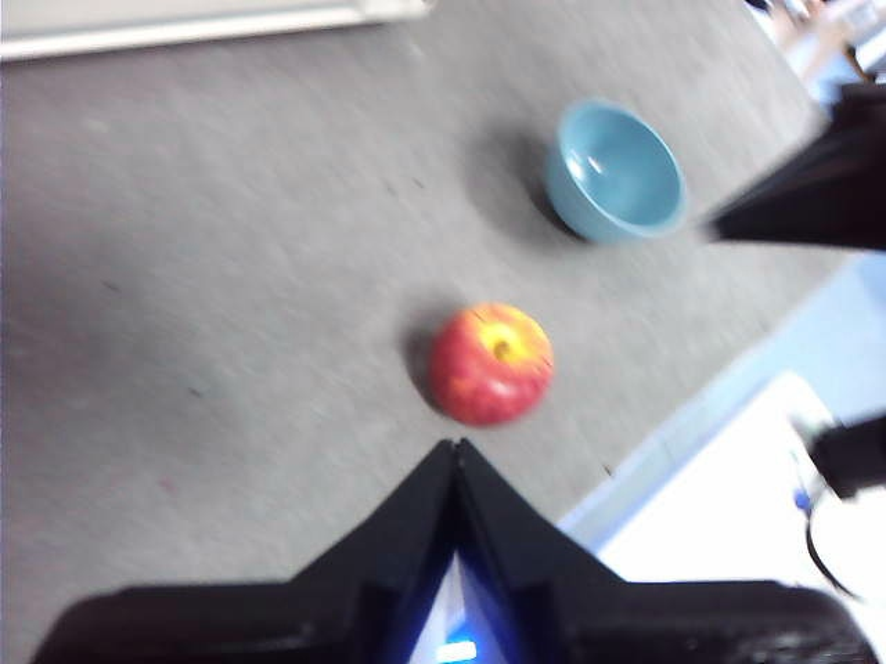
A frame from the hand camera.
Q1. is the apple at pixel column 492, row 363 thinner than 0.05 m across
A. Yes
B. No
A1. B. No

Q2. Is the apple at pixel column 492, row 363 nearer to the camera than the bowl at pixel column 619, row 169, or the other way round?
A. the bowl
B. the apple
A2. B. the apple

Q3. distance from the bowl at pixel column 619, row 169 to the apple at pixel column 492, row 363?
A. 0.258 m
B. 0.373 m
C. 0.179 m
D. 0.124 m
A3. A. 0.258 m

